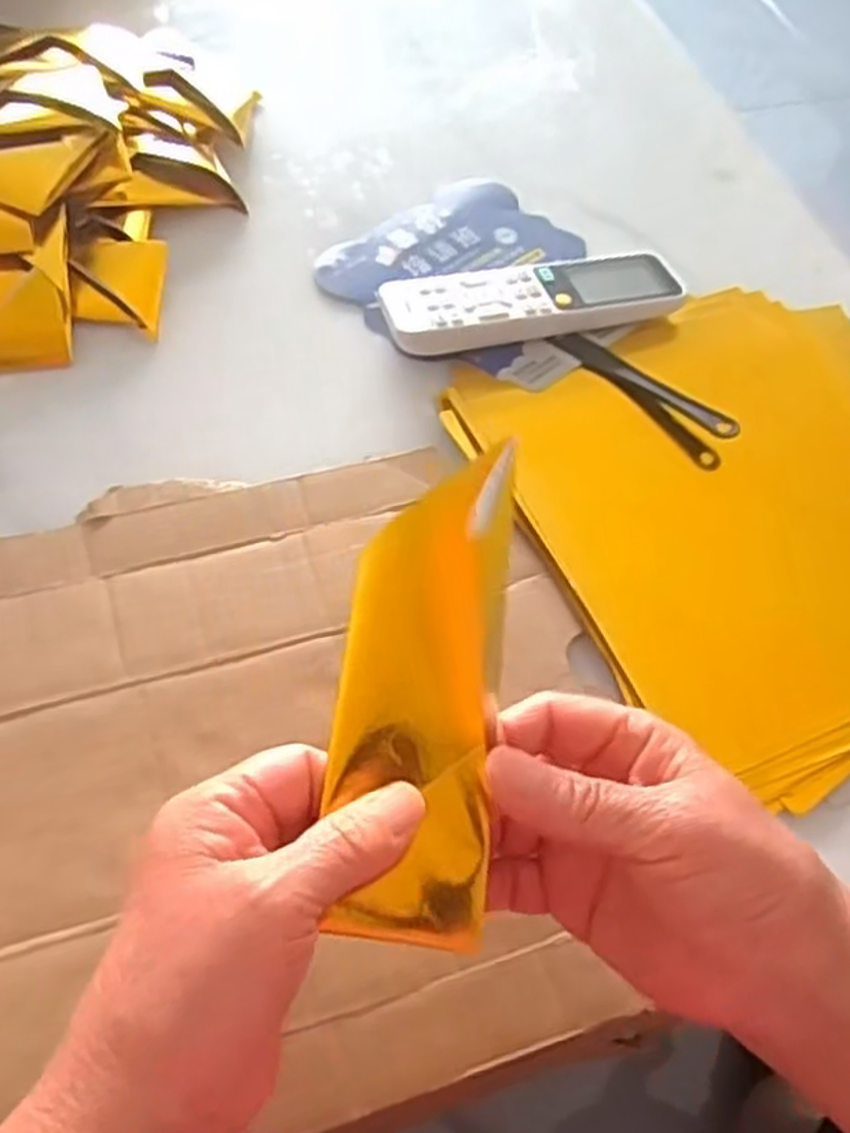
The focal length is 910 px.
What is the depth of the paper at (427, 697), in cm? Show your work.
Opposite edges: (485, 453), (453, 950)
Actual size across the line of sight ≈ 15.9 cm
Apparent size = sqrt((485 - 453)^2 + (950 - 453)^2) = 498 px
Distance = focal length * actual size / apparent size = 910 * 15.9 / 498 = 29.1 cm
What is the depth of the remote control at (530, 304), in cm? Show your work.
Opposite edges: (386, 322), (684, 285)
Actual size across the line of sight ≈ 17.4 cm
Apparent size = sqrt((684 - 386)^2 + (322 - 285)^2) = 300 px
Distance = focal length * actual size / apparent size = 910 * 17.4 / 300 = 52.8 cm
